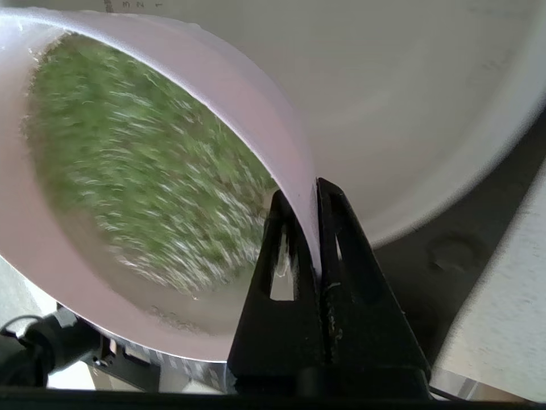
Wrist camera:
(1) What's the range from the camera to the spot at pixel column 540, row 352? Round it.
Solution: 32 cm
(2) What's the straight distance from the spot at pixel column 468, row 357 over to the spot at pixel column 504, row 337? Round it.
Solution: 4 cm
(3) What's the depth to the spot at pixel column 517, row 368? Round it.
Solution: 33 cm
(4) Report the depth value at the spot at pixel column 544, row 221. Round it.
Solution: 27 cm
